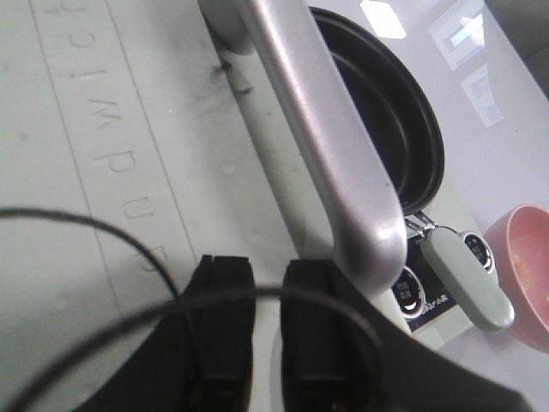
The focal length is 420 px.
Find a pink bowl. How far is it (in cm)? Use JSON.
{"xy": [517, 238], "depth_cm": 41.7}
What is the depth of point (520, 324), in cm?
35.2
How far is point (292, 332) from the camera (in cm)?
9.0
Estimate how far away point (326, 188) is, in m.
0.131
